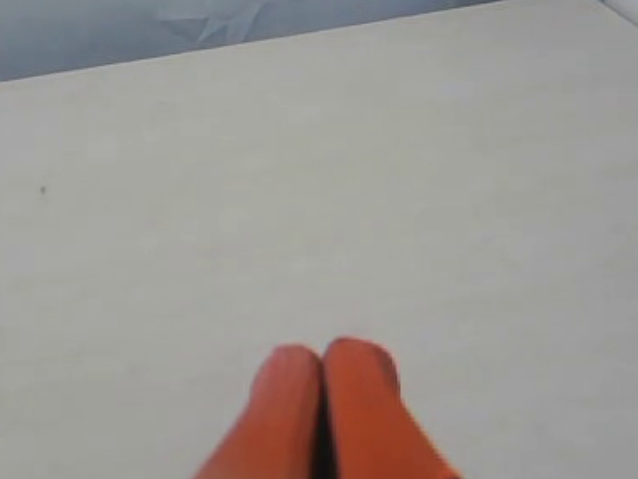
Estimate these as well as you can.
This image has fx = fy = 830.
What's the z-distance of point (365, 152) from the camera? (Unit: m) 0.526
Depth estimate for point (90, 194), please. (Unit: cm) 51.6
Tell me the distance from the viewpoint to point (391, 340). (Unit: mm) 389
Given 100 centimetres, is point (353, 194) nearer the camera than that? yes
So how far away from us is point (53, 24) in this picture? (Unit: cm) 69.8
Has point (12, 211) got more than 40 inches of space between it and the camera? no
